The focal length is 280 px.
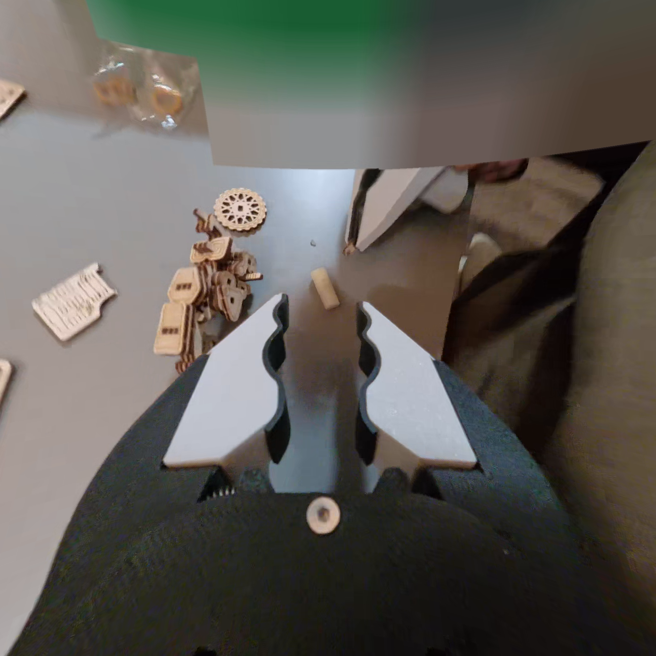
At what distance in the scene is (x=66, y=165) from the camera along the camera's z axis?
17.6 cm

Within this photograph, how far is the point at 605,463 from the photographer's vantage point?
0.110 metres

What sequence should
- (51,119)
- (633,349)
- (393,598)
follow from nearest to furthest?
(393,598), (633,349), (51,119)

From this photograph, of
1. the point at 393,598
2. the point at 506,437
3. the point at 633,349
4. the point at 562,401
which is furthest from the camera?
the point at 562,401

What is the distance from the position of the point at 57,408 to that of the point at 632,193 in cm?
30.8

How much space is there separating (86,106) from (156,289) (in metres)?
0.149

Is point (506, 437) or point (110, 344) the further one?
point (110, 344)

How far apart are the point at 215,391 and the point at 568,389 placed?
6.58 inches

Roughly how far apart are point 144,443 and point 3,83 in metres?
0.282

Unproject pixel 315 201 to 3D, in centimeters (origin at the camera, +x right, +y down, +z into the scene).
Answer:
(-0.9, -9.1, 19.8)

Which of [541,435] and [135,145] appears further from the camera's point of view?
[135,145]

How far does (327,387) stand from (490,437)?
0.102 metres

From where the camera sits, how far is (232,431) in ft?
0.228

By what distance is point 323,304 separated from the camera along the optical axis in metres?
0.173

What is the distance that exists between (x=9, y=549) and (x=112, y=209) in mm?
180

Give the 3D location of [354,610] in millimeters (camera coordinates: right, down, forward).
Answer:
(4, 41, 40)

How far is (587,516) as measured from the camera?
110 mm

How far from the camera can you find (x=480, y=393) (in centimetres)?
16.9

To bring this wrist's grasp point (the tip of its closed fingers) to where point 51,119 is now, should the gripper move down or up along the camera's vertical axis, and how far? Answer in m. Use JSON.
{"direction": "up", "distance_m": 0.125}

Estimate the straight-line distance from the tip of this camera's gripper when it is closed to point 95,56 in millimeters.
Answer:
259

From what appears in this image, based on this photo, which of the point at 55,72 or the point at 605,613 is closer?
the point at 605,613

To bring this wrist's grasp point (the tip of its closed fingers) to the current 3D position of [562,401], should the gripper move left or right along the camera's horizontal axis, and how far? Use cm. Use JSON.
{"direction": "right", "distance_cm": 12.0}

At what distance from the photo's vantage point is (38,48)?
0.650ft

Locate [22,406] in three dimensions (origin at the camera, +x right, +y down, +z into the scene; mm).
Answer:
(-152, 39, 137)

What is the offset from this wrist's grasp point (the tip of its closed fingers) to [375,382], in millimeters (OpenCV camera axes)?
(15, 31, -69)

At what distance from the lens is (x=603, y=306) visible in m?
0.129

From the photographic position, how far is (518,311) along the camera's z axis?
0.595 ft
